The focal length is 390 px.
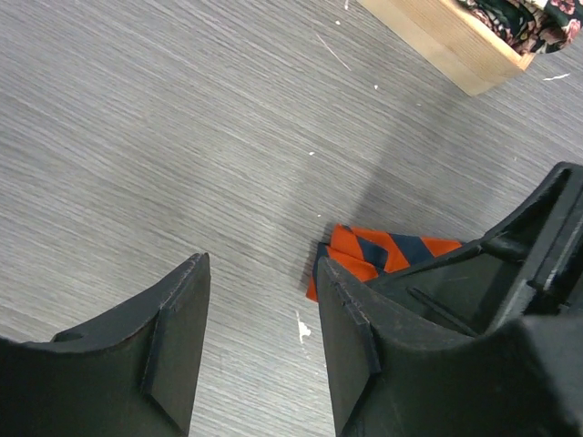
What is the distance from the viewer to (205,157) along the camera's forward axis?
0.27 metres

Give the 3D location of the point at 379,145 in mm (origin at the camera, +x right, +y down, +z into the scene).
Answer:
(65, -55, 300)

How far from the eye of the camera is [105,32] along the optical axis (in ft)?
0.86

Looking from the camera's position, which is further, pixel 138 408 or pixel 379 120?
pixel 379 120

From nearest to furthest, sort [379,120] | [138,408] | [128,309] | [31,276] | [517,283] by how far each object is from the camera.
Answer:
[138,408] < [128,309] < [517,283] < [31,276] < [379,120]

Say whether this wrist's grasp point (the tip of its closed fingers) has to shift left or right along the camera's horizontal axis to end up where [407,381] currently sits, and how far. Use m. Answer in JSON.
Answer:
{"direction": "right", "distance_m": 0.028}

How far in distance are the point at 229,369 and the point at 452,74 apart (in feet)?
0.90

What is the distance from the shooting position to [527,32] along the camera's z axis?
0.26m

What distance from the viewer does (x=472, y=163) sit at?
0.32 metres

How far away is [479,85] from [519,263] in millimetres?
184

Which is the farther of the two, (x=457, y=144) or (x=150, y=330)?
(x=457, y=144)

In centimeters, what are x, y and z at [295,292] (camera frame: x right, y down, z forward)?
(0.3, 5.3, 28.3)

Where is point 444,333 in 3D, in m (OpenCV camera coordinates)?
(0.031, 0.023, 0.080)

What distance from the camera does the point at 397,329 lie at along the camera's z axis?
8.2 cm

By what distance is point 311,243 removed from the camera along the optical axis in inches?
11.27

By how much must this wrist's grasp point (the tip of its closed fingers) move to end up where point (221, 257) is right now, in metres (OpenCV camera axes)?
(-0.038, 0.008, 0.124)

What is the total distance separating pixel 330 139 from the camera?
0.29 metres

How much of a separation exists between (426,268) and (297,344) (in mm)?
126

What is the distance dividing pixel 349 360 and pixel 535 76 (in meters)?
0.33

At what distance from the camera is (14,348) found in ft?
0.13

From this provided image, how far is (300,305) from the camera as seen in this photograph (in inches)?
11.15

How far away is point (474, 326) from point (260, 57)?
221 mm

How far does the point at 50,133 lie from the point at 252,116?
0.14m

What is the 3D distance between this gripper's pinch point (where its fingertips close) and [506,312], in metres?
0.10

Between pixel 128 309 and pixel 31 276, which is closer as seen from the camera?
pixel 128 309

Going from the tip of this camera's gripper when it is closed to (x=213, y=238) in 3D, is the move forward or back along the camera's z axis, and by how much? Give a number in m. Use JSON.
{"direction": "forward", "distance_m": 0.123}

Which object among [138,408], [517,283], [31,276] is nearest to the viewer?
[138,408]
